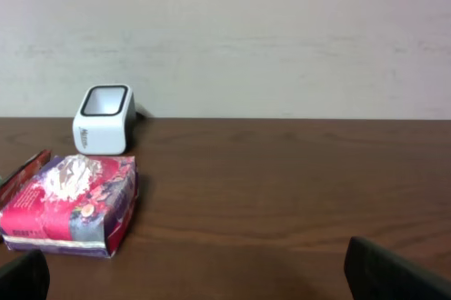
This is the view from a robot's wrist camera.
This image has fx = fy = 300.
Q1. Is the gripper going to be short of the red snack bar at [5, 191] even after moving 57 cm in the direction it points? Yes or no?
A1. no

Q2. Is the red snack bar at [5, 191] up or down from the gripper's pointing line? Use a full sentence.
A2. To aim directly at the red snack bar at [5, 191], the end effector must shift, in its own frame, down.

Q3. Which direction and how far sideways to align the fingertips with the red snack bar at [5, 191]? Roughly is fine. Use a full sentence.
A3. The side-to-side move that centers the gripper on the red snack bar at [5, 191] is 23 cm left.

